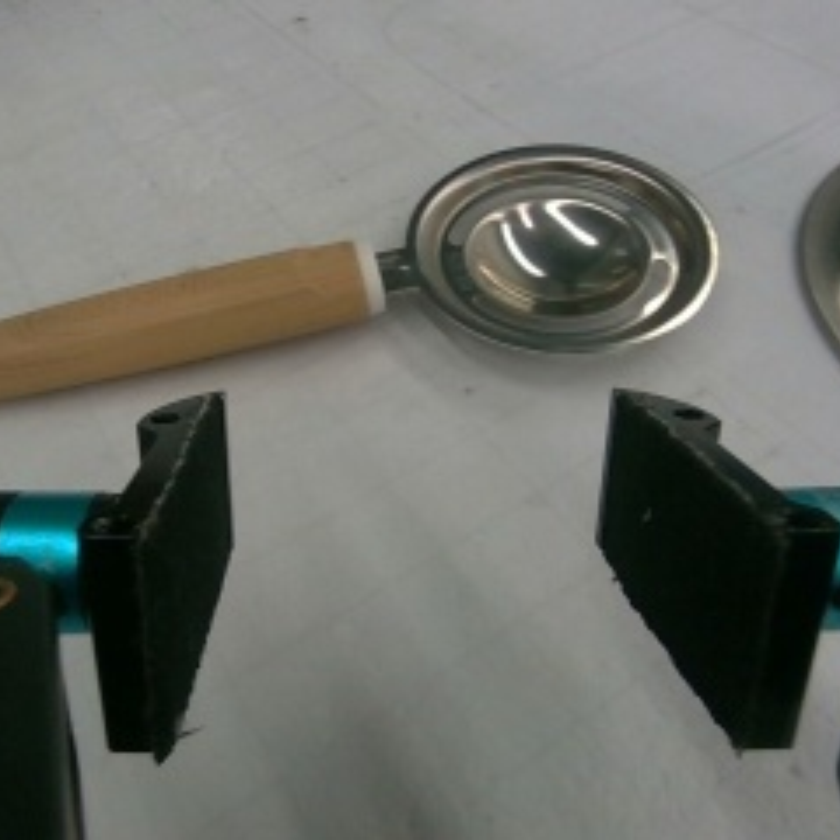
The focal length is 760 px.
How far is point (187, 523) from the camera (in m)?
0.08
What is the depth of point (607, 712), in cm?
12.7
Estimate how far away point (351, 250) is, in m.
0.18
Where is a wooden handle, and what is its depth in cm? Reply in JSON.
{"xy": [218, 309], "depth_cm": 17.5}
